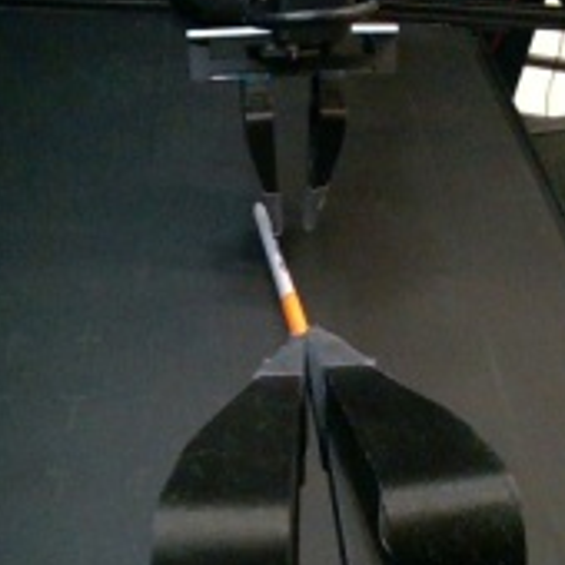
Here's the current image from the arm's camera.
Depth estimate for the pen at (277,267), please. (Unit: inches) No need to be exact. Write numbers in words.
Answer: seventeen inches
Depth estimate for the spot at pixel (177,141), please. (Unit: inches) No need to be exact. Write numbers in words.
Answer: twenty-one inches
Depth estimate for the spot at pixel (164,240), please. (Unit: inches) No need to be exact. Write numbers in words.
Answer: eighteen inches
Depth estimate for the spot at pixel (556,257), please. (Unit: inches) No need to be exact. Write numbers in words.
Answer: nineteen inches
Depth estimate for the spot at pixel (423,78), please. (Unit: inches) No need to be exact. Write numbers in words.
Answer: twenty-five inches
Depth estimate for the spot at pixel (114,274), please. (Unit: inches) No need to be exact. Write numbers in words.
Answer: seventeen inches
